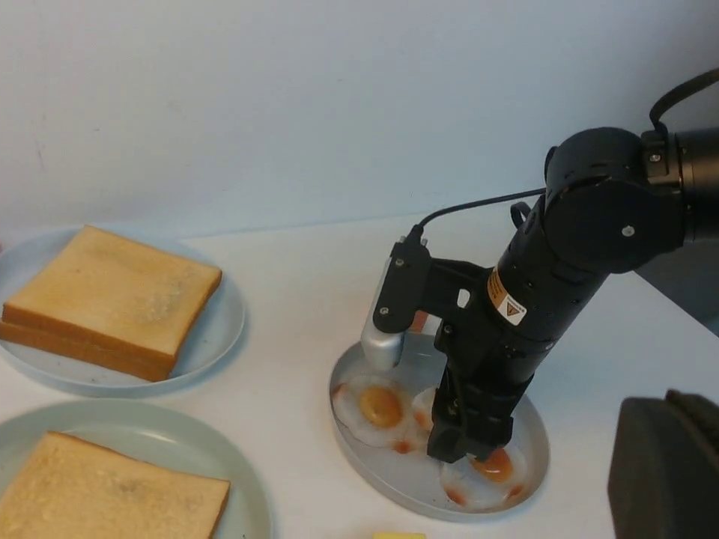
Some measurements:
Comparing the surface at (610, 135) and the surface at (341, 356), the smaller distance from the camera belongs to the surface at (610, 135).
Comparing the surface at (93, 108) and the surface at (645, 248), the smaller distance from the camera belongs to the surface at (645, 248).
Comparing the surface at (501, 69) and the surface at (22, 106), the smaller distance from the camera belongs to the surface at (22, 106).
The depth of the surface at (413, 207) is 81 centimeters.
